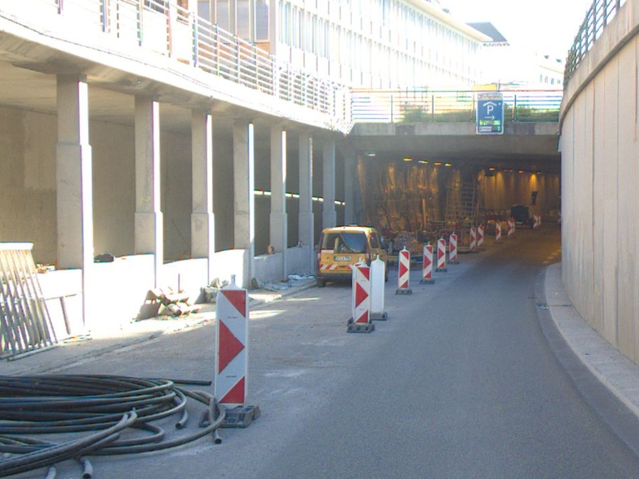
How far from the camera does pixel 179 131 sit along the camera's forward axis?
40.8m

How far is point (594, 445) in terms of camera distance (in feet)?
30.1

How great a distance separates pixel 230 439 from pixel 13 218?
20.1m

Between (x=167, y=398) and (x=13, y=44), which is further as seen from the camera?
(x=13, y=44)

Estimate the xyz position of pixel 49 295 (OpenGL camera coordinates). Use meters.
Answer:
(-4.11, -0.83, -17.86)

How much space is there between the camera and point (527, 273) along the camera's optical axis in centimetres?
4093

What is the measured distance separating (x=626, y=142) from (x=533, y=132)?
28752 millimetres

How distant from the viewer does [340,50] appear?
79.4 metres

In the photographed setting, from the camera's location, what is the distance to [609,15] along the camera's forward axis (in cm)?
1905

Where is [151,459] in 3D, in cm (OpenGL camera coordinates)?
(-123, -156, -854)

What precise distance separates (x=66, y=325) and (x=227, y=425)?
8.89m

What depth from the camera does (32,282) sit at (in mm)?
16859

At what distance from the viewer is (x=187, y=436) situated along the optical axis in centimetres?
961

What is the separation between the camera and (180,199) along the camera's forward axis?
4106 cm

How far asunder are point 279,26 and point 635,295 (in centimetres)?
5422

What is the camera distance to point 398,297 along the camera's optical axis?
29779 mm

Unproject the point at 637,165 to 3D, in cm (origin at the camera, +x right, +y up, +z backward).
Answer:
(432, 97, -1495)

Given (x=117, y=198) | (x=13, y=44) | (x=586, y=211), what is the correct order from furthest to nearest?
1. (x=117, y=198)
2. (x=586, y=211)
3. (x=13, y=44)

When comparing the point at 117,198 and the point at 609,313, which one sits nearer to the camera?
the point at 609,313

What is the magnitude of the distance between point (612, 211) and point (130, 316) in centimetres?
942

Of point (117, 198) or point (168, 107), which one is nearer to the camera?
point (168, 107)

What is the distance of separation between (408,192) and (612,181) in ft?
142

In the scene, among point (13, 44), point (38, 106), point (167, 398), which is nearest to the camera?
point (167, 398)
